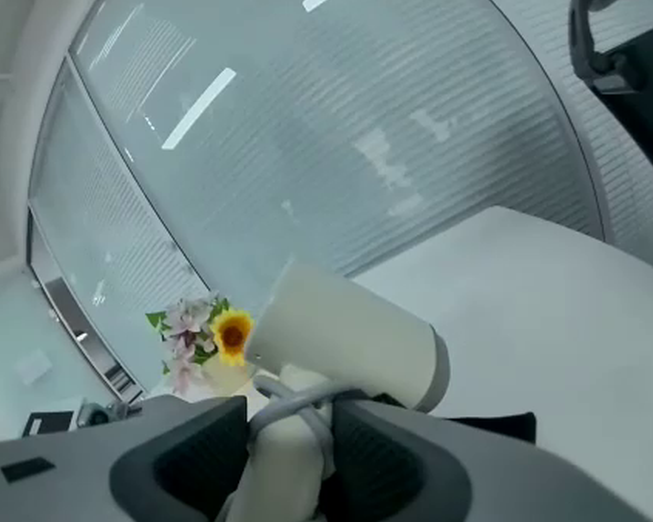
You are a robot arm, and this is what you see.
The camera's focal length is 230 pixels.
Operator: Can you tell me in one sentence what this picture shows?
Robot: A gripper with dark pads holds a whitish hair dryer with its grey cord wrapped around the handle, above a white table with flowers nearby and frosted glass panels behind.
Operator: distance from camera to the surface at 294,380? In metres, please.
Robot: 0.10 m
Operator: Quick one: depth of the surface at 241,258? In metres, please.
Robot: 0.65 m
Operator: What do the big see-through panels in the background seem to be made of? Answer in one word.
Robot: Glass
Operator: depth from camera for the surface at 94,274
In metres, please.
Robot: 0.84 m
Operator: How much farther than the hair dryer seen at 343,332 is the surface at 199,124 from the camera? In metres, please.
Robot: 0.43 m
